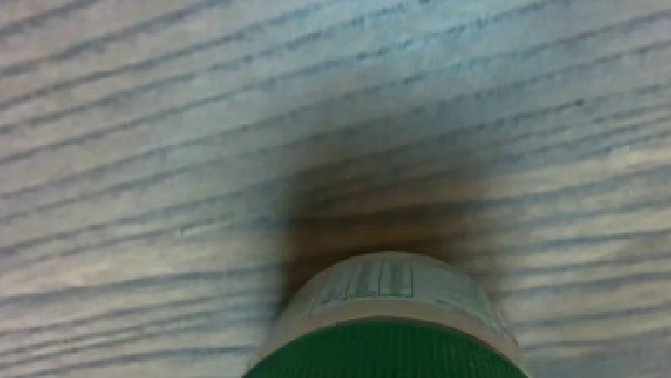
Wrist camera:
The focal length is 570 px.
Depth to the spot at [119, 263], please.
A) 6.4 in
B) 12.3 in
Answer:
A) 6.4 in
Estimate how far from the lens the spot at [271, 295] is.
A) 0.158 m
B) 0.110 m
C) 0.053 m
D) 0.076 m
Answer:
A) 0.158 m
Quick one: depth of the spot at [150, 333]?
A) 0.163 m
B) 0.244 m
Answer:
A) 0.163 m
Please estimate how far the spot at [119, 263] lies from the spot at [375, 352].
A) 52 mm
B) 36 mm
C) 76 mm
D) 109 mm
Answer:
D) 109 mm
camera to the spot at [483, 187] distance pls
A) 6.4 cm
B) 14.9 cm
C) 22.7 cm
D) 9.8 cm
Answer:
B) 14.9 cm
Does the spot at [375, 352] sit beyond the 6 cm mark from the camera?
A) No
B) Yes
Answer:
B) Yes
